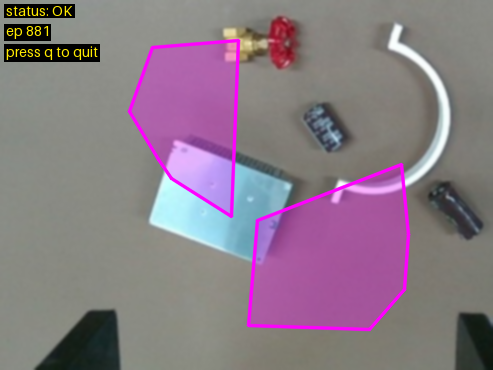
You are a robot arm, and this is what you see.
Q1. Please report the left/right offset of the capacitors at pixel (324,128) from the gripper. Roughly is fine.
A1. 1 centimeter right

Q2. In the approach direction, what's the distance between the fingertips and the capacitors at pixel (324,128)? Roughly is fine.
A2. 43 centimeters

